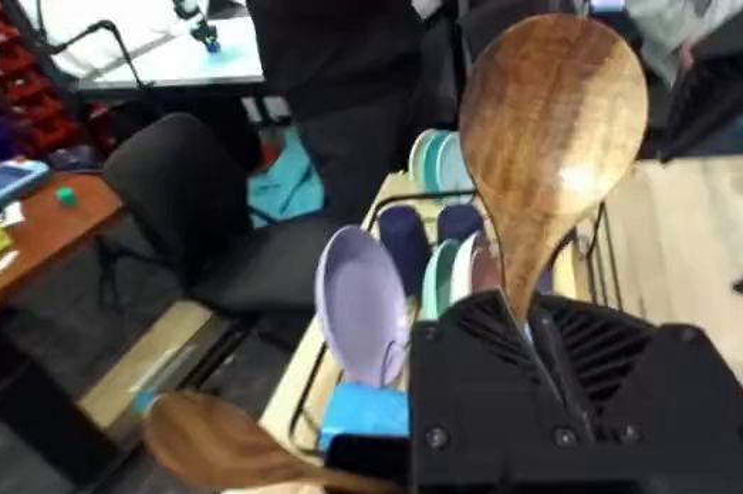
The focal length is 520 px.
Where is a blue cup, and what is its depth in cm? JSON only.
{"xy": [401, 233], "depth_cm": 63.3}
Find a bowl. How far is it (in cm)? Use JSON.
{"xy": [361, 298], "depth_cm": 58.6}
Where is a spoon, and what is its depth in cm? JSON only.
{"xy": [553, 108], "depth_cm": 19.6}
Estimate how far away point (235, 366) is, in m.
1.891
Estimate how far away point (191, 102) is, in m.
2.278
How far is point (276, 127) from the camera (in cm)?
296.8
